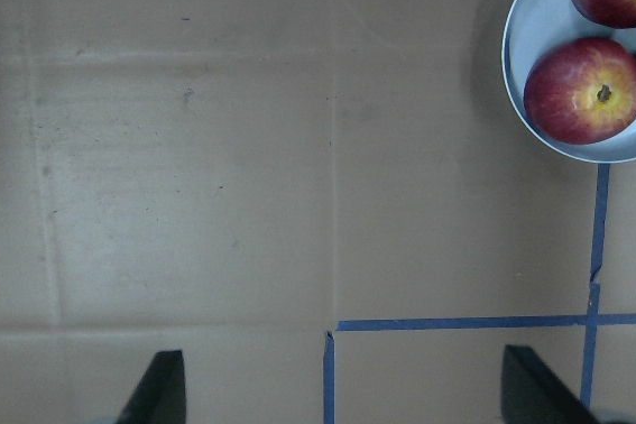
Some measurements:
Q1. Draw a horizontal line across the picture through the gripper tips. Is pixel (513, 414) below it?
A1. yes

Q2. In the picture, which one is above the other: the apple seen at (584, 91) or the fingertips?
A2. the apple seen at (584, 91)

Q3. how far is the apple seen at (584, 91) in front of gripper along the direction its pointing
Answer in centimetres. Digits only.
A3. 21.8

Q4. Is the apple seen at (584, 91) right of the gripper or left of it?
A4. right

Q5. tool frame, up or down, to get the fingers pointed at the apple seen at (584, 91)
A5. up

